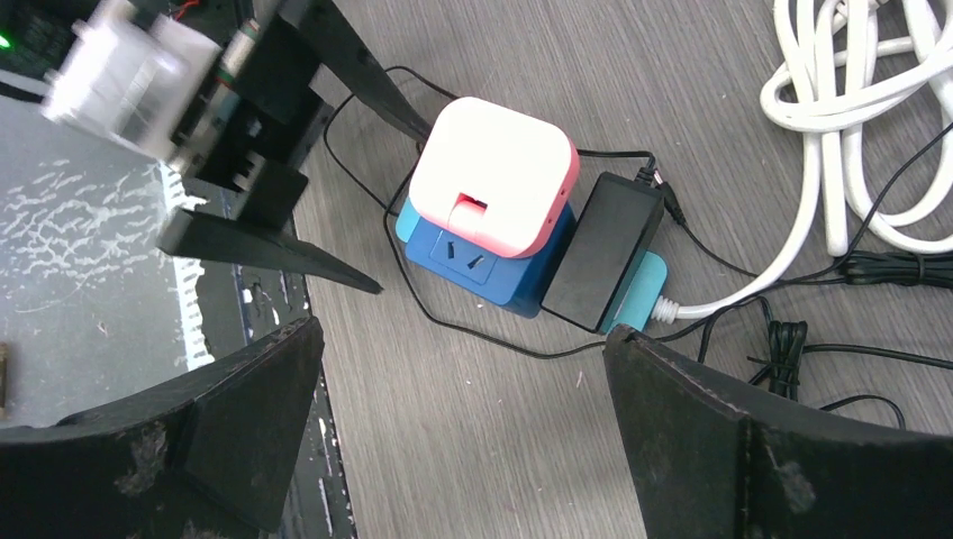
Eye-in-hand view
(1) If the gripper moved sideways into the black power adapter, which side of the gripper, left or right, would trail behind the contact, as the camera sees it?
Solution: left
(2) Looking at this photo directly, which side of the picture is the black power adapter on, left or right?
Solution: right
